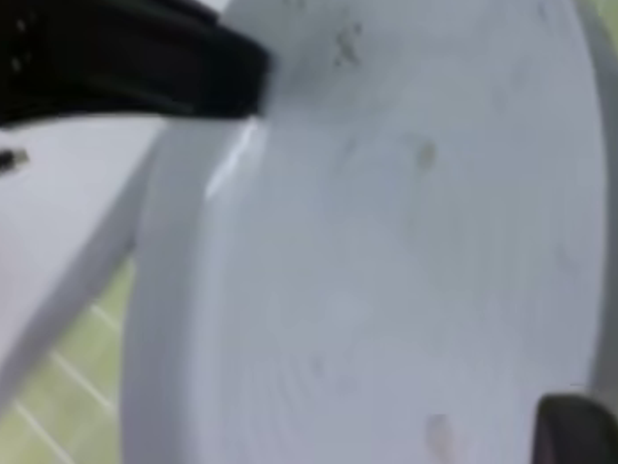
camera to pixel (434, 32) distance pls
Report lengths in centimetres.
Relative to the camera, pixel (434, 32) sits at a depth of 22.6 centimeters.

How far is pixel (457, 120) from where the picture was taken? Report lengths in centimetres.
Pixel (457, 120) lies at roughly 21.8 centimeters from the camera.

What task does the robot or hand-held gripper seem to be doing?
It seems to be handling a large, rounded white piece that looks like a toilet lid, though the exact goal isn't clear.

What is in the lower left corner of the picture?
It is a yellow-green tiled surface with pale lines between the tiles.

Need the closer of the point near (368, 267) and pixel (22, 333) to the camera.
Of the point near (368, 267) and pixel (22, 333), the one in front from the camera's view is the point near (368, 267).

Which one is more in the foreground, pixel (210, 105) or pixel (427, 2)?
Of the two, pixel (210, 105) and pixel (427, 2), the one nearest the camera is pixel (427, 2).

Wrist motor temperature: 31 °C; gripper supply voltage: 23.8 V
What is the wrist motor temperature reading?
The wrist motor temperature is 31 °C.

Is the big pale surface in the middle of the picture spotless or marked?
It is marked with a few brownish spots.

